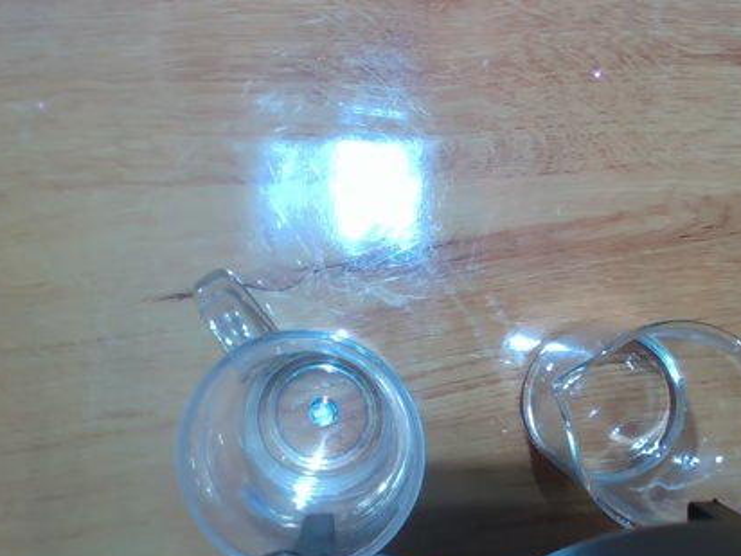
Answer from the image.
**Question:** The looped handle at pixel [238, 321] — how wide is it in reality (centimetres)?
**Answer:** 2.7 cm

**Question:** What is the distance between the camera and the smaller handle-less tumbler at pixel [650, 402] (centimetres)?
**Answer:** 42.4 cm

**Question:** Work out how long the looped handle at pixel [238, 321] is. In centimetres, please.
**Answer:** 4.1 cm

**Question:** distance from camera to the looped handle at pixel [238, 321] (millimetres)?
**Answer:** 425 mm

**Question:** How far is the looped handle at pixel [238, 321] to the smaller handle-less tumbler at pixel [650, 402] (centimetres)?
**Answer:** 21.9 cm

